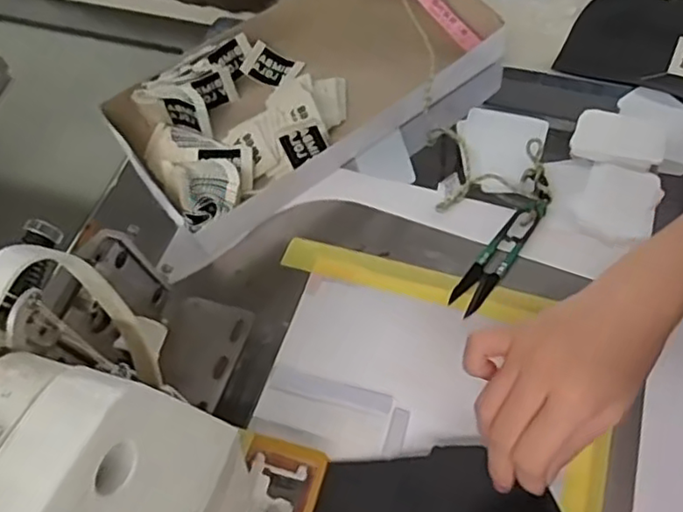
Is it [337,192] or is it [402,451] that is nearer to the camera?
[402,451]

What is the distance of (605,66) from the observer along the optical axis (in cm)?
52.5

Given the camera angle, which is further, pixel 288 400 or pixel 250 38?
pixel 250 38

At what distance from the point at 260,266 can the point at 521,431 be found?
0.23 metres

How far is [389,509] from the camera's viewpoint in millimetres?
366

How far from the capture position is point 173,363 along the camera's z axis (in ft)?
1.35

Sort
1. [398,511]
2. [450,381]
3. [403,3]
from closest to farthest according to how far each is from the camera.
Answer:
[398,511]
[450,381]
[403,3]

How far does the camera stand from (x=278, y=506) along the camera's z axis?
0.40m

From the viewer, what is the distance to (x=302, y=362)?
0.43 m

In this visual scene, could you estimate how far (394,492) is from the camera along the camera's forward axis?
1.222 ft

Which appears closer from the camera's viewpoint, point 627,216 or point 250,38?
point 627,216

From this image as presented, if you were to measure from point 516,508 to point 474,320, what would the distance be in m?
0.13

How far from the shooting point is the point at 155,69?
59.8cm

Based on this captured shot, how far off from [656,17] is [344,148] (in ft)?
1.08

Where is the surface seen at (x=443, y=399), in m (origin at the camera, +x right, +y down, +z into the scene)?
(0.067, 0.092, 0.406)

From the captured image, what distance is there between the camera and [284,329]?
450 mm

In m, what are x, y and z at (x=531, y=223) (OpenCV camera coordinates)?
(0.143, -0.024, 0.452)

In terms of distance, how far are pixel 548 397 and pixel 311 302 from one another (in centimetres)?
19.2

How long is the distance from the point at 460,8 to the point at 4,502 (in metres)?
0.51

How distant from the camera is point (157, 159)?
1.688 ft

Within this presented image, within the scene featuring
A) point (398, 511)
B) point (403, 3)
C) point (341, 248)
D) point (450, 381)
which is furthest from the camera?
point (403, 3)

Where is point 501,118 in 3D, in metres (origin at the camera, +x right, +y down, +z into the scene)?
(0.137, -0.117, 0.513)

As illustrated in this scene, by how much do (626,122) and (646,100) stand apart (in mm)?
35
